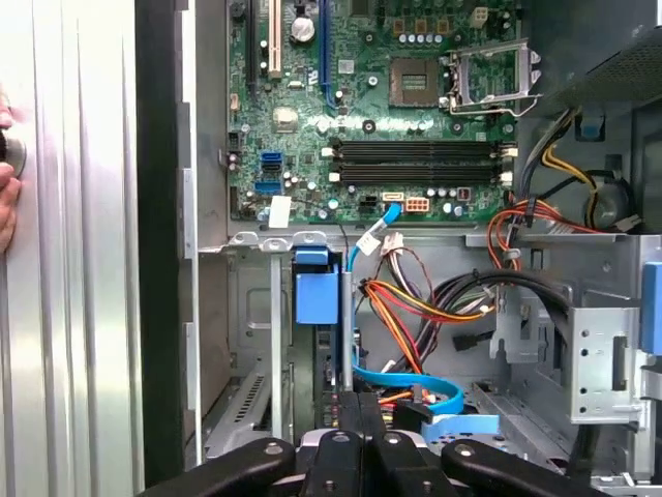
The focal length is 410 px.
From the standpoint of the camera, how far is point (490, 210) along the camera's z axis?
1.157ft

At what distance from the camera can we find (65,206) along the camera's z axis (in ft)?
1.213

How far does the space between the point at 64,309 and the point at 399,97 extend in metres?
0.356

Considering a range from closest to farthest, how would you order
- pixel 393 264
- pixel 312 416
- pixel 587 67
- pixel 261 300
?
1. pixel 312 416
2. pixel 587 67
3. pixel 393 264
4. pixel 261 300

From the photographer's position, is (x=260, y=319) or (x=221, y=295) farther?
(x=260, y=319)

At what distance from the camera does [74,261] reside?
372 mm

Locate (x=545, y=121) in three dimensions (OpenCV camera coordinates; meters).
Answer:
(0.190, -0.117, 0.359)

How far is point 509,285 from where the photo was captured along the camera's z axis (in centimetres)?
31.3

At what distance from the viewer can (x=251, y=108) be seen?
0.349m

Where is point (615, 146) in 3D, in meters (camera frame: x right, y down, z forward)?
(0.253, -0.095, 0.359)

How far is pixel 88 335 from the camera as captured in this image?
374 mm

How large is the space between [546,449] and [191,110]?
0.290 metres

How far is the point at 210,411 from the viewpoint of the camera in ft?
1.002

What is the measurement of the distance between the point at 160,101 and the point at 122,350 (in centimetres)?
26.7

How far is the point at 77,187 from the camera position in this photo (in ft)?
1.210

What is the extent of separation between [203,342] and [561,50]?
33.1 cm

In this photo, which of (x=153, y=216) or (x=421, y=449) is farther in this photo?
(x=153, y=216)

